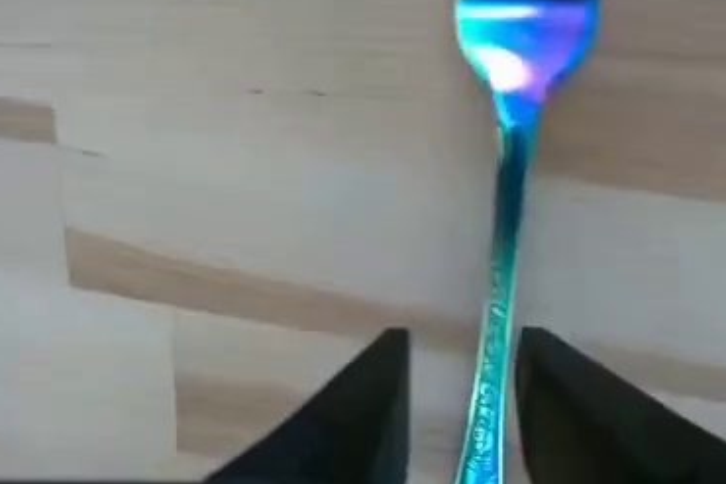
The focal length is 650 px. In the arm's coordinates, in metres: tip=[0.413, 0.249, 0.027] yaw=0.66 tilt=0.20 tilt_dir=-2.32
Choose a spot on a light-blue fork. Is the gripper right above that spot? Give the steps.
Light-blue fork: pixel (511, 187)
Spot straight below the gripper: (465, 326)
Gap right in the image ≈ 0.007 m
Gap up in the image ≈ 0.030 m
Image right, in the arm's axes = (cos(yaw), sin(yaw)) = (cos(0.66), sin(0.66)) = (0.790, 0.613)
Image up, in the arm's axes = (-sin(yaw), cos(yaw)) = (-0.613, 0.790)
Move = gap right × image right + gap up × image up = 0.007 × (0.790, 0.613) + 0.030 × (-0.613, 0.790) = (-0.013, 0.028) m
New position = tip + move = (0.413, 0.249) + (-0.013, 0.028) = (0.400, 0.277) m
Distance to move = √((-0.013)² + 0.028²) = 0.031 m
Lined up (within 0.02 m)? 0.031 ≥ 0.02, so no
